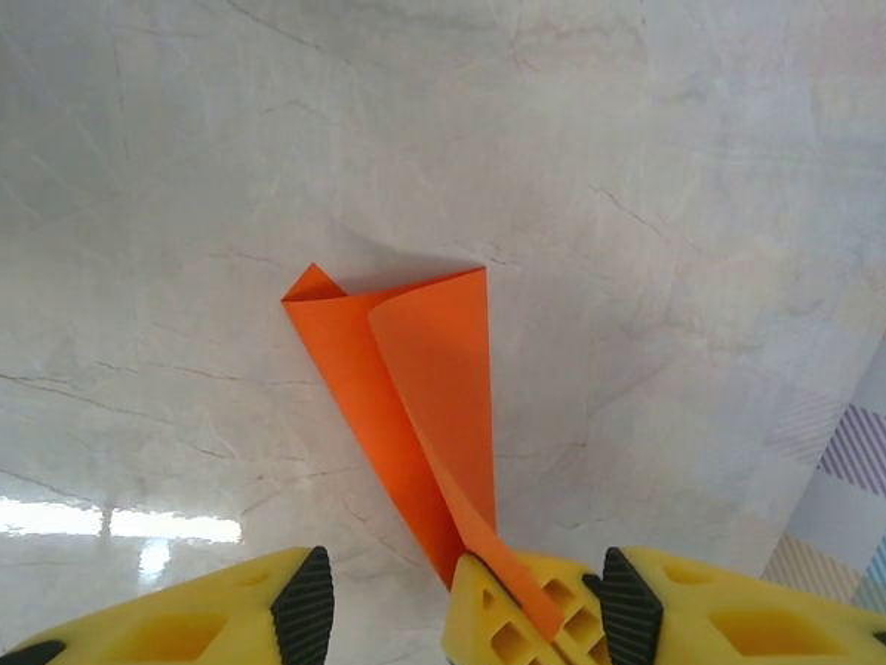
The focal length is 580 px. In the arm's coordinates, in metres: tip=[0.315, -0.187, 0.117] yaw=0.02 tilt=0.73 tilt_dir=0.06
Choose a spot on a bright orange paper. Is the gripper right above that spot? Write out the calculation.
Bright orange paper: pixel (399, 354)
Going straight down, the gripper lands at: (220, 373)
Gap right in the picture ≈ 0.057 m
Gap up in the picture ≈ -0.009 m (as if seen from straight overhead; perspective puts the point's pixel above the landing spot)
Picture right, in the arm's axes = (cos(yaw), sin(yaw)) = (cos(0.02), sin(0.02)) = (1.000, 0.020)
Picture up, in the arm's axes = (-sin(yaw), cos(yaw)) = (-0.020, 1.000)
Move = gap right × picture right + gap up × picture up = 0.057 × (1.000, 0.020) + (-0.009) × (-0.020, 1.000) = (0.057, -0.008) m
Target = tip + move = (0.315, -0.187) + (0.057, -0.008) = (0.372, -0.195) m
Distance to move = √(0.057² + (-0.008)²) = 0.058 m
Lined up (within 0.02 m)? 0.058 ≥ 0.02, so no
